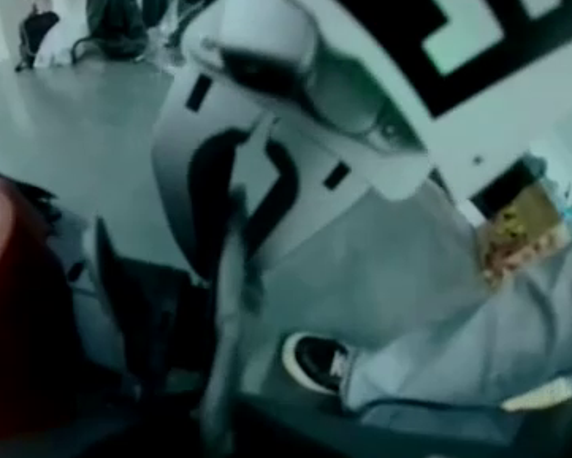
Question: How far from the point at (357, 183) is the point at (181, 214), in centimeters? Leave out the unit.
Answer: 8.9

Question: Depth to the point at (181, 214), please. [centimeters] Leave out the unit.
Answer: 11.4

Question: What's the z-distance of the point at (357, 183) from the camera, in centimeters? Leave out the unit.
Answer: 12.5

Question: Which sits closer to the camera, the point at (384, 259) or the point at (377, 396), in this frame?
Answer: point at (377, 396)

Question: Depth to the point at (314, 314), please. [centimeters] Leave out the unit.
Answer: 56.6

Question: Estimate the camera's range to the point at (246, 162). [centimeters] Leave out the unit.
Answer: 78.6

Question: depth of the point at (187, 75)
[centimeters] Leave out the unit.
Answer: 9.9

Question: How far do you reckon the point at (246, 162) is from the point at (377, 396), in centimeters? Leave out the unit.
Answer: 71.9

